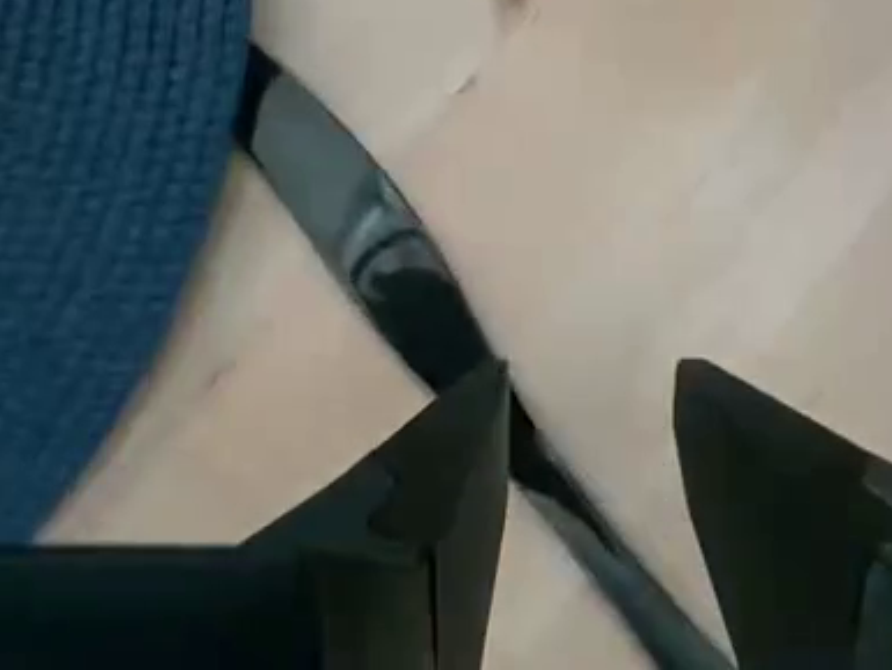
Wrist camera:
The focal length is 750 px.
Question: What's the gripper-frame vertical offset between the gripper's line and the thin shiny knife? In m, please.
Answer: up: 0.014 meters

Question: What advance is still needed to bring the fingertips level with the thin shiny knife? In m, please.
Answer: roughly 0.057 meters

